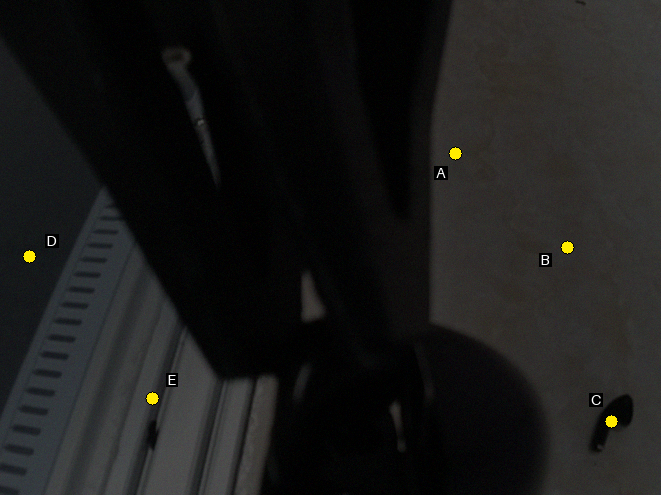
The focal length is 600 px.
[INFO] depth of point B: 33 cm
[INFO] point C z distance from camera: 26 cm
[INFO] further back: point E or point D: Point D
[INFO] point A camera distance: 38 cm
